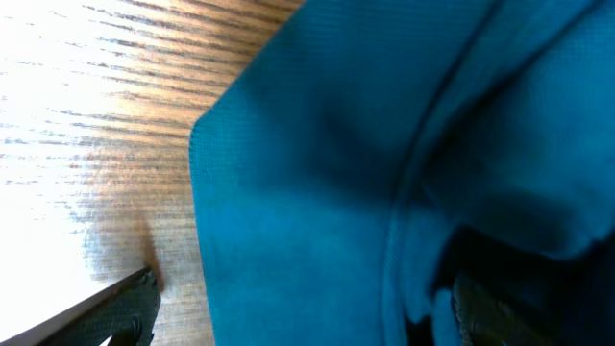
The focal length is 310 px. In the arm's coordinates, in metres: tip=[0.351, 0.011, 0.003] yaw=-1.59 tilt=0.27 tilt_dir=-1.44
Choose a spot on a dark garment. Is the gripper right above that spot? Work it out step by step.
Dark garment: at (410, 124)
Where the gripper would land: (294, 254)
Offset right in the picture ≈ 0.037 m
Offset up in the picture ≈ 0.045 m
Picture right, in the arm's axes = (cos(yaw), sin(yaw)) = (cos(-1.59), sin(-1.59)) = (-0.019, -1.000)
Picture up, in the arm's axes = (-sin(yaw), cos(yaw)) = (1.000, -0.019)
Move = offset right × picture right + offset up × picture up = 0.037 × (-0.019, -1.000) + 0.045 × (1.000, -0.019) = (0.044, -0.038) m
Goal = tip + move = (0.351, 0.011) + (0.044, -0.038) = (0.395, -0.027) m
Length of the move = √(0.044² + (-0.038)²) = 0.058 m
Lined up (within 0.02 m)? 0.058 ≥ 0.02, so no
